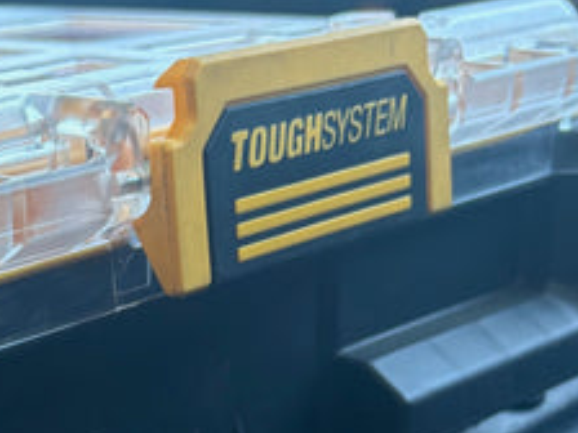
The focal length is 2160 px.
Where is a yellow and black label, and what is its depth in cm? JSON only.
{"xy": [292, 150], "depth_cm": 55.6}
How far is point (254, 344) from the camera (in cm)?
60.3
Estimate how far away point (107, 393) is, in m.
0.57
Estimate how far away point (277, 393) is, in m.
0.62
